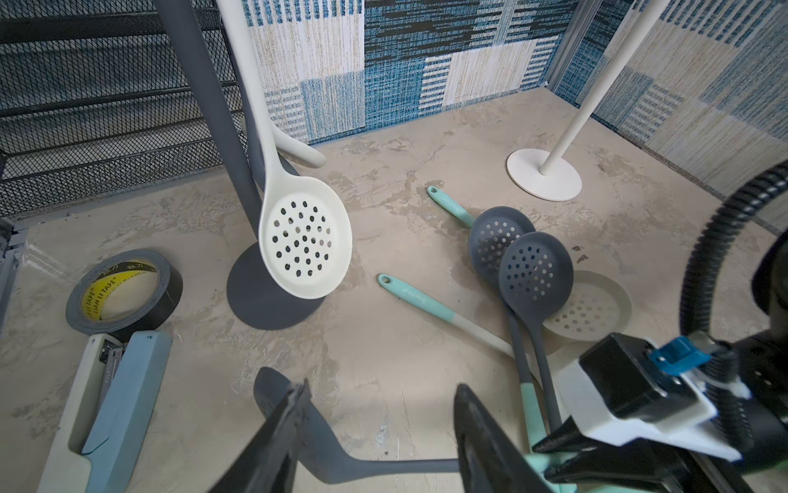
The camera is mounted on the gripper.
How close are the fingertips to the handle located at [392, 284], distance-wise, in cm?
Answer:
27.8
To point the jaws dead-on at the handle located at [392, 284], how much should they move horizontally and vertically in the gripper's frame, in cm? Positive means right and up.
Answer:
[1.5, -13.1]
